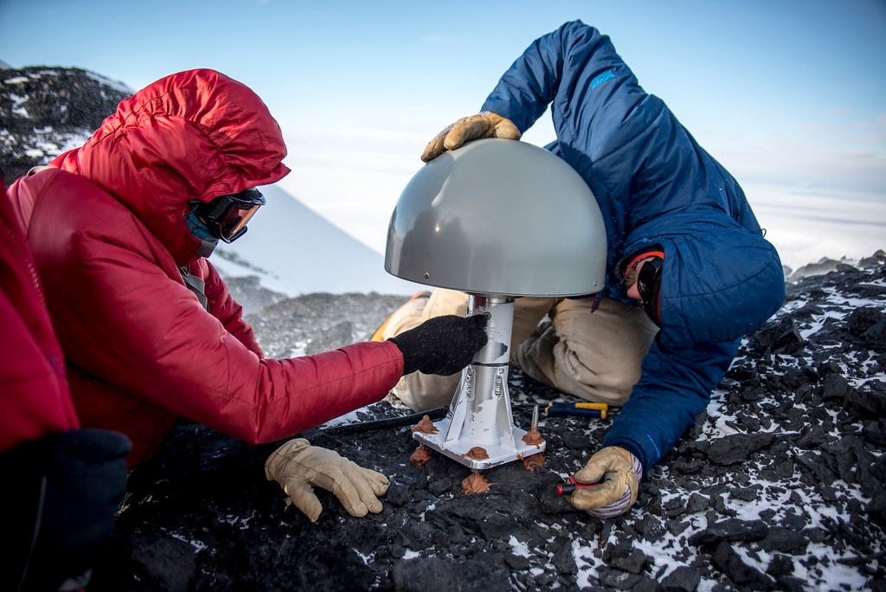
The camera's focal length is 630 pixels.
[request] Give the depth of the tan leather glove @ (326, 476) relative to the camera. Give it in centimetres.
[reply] 112.4 cm
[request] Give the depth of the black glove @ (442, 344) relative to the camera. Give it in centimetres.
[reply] 106.7 cm
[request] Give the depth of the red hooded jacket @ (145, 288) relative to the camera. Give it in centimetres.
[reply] 87.6 cm
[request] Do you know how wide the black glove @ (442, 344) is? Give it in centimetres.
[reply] 10.1 cm
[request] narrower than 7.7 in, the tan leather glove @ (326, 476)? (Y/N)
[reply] Y
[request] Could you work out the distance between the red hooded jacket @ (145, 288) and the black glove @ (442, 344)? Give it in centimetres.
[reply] 46.5 cm
